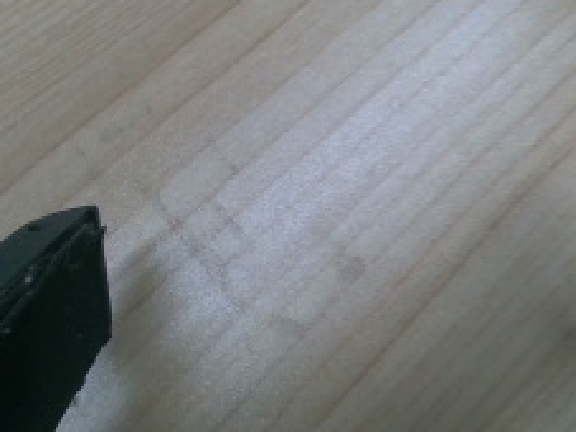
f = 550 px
Operator: Looking at this photo, what's the depth of the spot at 97,202 (mm)? Reply in plain English.
Robot: 117 mm or so.
Operator: Depth of the spot at 374,235 from the viewer (mm)? Reply in plain English.
Robot: Depth: 113 mm.
Operator: Camera-to-spot at 331,354 range (mm)? Reply in plain English.
Robot: It's 108 mm away.
Operator: What's the straight distance from the spot at 97,202 over to the spot at 331,354 (mm)? Reply in plain English.
Robot: Estimated: 58 mm.
Operator: how far away is the spot at 450,194 from the camera in this shot
(in mm) Reply in plain English.
Robot: Somewhere near 115 mm.
